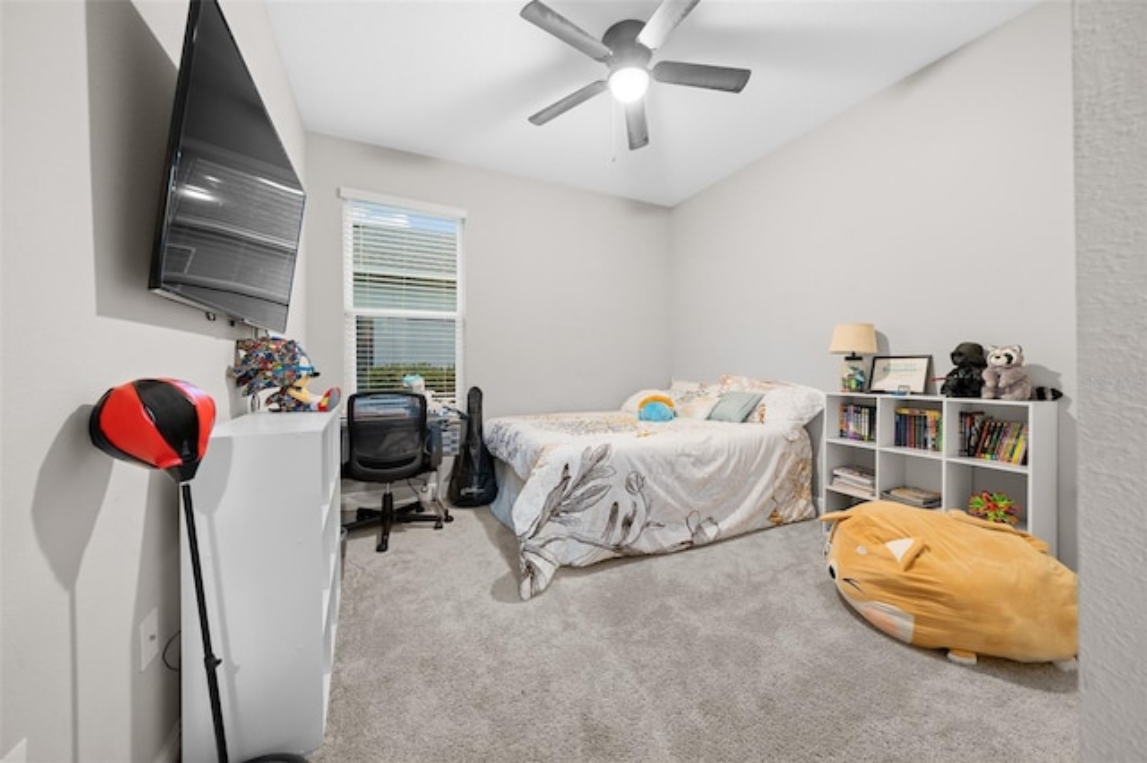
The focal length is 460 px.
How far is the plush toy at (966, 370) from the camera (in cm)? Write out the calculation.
Edges: (964, 342), (964, 397)
Physical span ≈ 29.1 cm
Apparent span = 397 - 342 = 55 px
Distance = focal length × physical span / apparent span = 460 × 29.1 / 55 = 243.4 cm
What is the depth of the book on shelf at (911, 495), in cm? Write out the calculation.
Edges: (883, 491), (940, 505)
Physical span ≈ 33.3 cm
Apparent span = √((940 - 883)² + (505 - 491)²) = 59 px
Distance = focal length × physical span / apparent span = 460 × 33.3 / 59 = 259.6 cm
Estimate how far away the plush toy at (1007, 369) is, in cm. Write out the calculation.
Edges: (1008, 345), (1008, 401)
Physical span ≈ 26.6 cm
Apparent span = 401 - 345 = 56 px
Distance = focal length × physical span / apparent span = 460 × 26.6 / 56 = 218.5 cm
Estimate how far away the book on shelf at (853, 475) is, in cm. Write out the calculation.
Edges: (832, 471), (875, 478)
Physical span ≈ 27.9 cm
Apparent span = √((875 - 832)² + (478 - 471)²) = 44 px
Distance = focal length × physical span / apparent span = 460 × 27.9 / 44 = 291.7 cm
